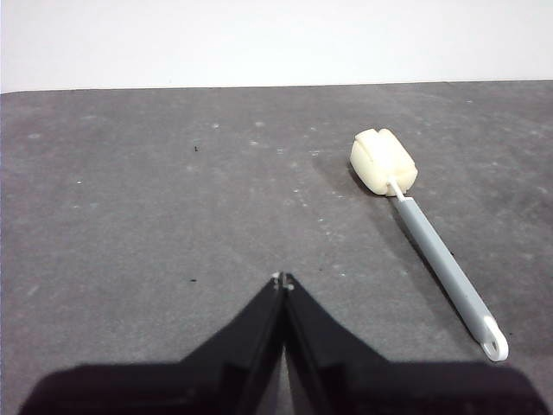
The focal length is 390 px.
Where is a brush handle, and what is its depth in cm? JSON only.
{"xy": [471, 307], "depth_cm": 26.4}
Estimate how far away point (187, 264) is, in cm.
31.6
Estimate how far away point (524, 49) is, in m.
0.800
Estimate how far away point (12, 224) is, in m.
0.355
